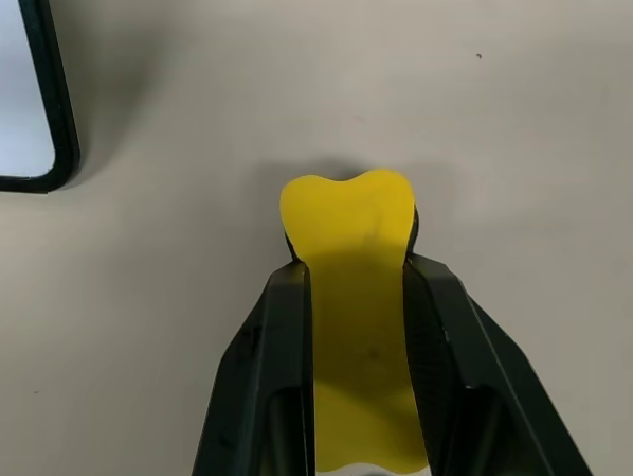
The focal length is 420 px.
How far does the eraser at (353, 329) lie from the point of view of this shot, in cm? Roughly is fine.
Looks like 9 centimeters.
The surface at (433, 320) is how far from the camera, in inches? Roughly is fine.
About 3 inches.
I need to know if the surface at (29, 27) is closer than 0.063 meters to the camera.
No
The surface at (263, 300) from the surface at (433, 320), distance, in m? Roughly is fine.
approx 0.03 meters
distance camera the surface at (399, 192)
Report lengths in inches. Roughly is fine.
About 4 inches from the camera.
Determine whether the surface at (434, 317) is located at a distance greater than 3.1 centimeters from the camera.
Yes
